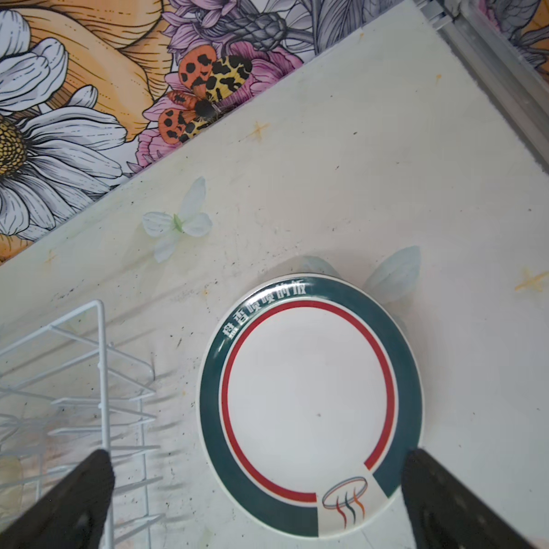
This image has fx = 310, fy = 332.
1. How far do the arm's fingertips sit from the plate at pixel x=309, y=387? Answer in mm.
164 millimetres.
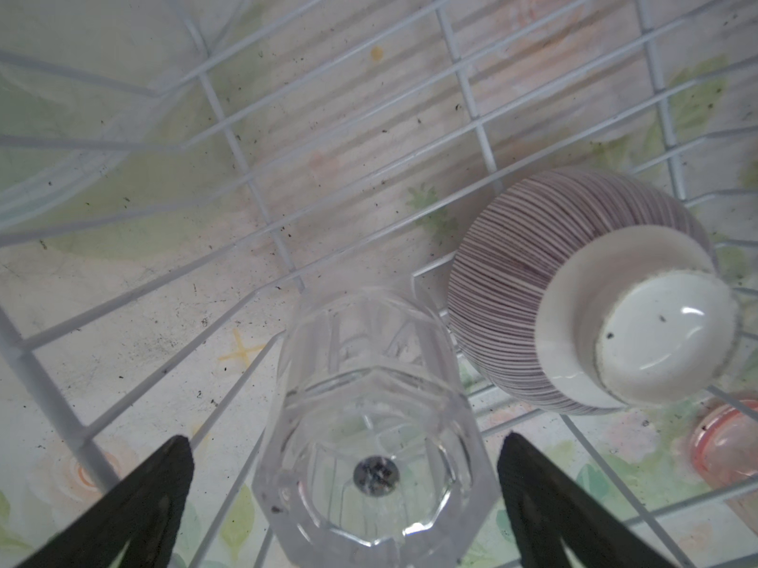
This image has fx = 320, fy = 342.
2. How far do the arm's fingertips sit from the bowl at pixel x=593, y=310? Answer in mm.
96 millimetres.
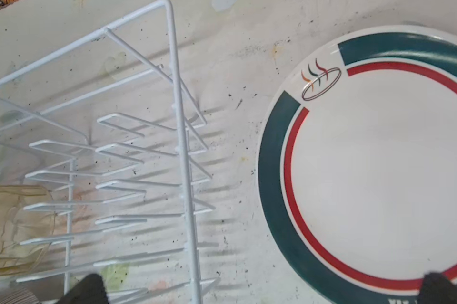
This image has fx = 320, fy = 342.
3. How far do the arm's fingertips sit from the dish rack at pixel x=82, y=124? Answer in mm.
364 millimetres.
